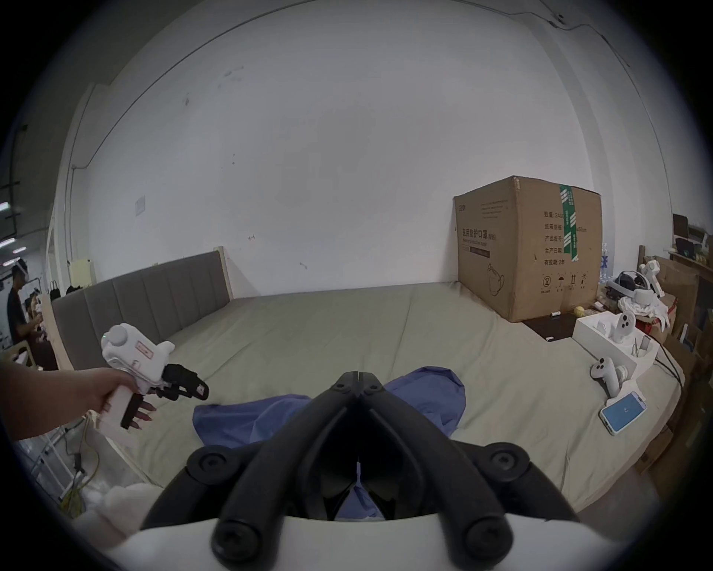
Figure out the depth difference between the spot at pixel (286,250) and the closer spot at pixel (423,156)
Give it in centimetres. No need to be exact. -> In this image, the spot at pixel (286,250) is behind the spot at pixel (423,156) by roughly 22 cm.
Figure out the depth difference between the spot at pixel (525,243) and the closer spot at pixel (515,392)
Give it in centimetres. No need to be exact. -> In this image, the spot at pixel (525,243) is behind the spot at pixel (515,392) by roughly 21 cm.
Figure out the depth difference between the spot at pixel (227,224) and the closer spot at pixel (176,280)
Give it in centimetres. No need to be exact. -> In this image, the spot at pixel (227,224) is behind the spot at pixel (176,280) by roughly 39 cm.
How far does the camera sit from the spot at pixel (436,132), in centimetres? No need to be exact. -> The camera sees the spot at pixel (436,132) at a depth of 97 cm.
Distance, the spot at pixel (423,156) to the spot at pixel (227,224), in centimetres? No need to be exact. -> A straight line from the spot at pixel (423,156) to the spot at pixel (227,224) would be 133 cm long.
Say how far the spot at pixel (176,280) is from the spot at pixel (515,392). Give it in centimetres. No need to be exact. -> A straight line from the spot at pixel (176,280) to the spot at pixel (515,392) would be 141 cm long.
